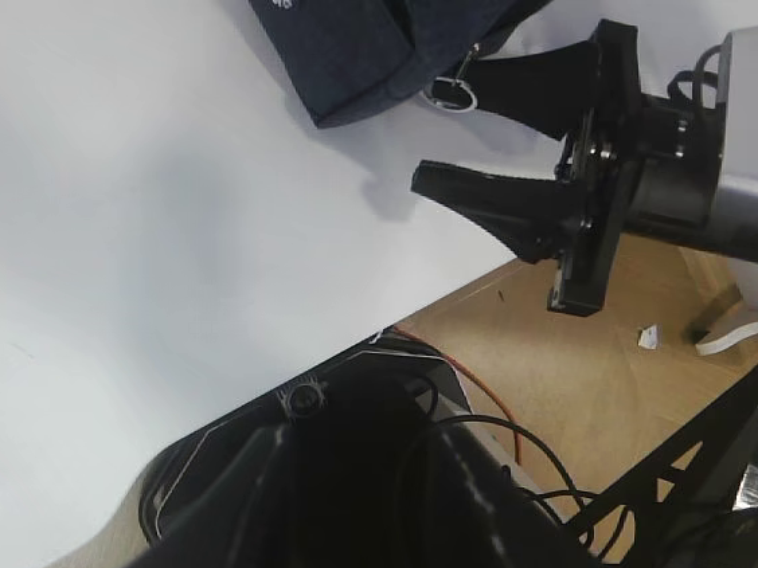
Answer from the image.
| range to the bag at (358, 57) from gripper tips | 24.5 cm |
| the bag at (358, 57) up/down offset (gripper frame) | 6.8 cm up |
